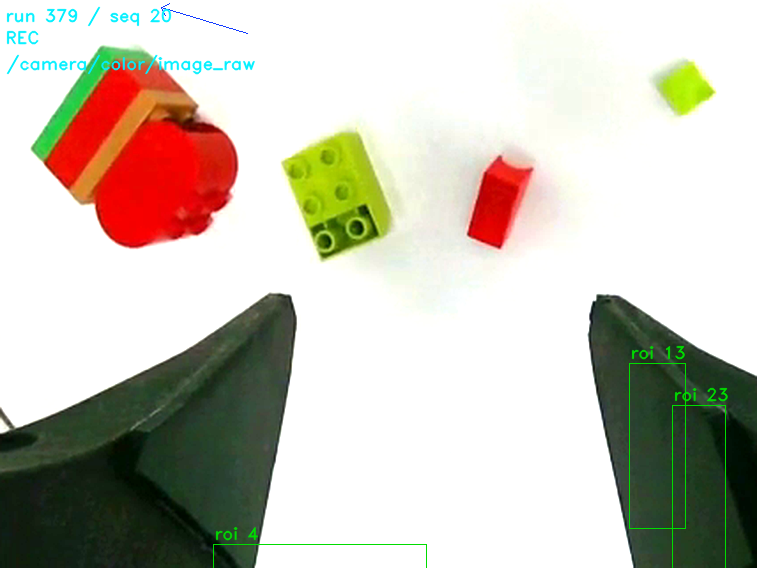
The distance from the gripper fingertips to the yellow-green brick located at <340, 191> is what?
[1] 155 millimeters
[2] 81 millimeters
1
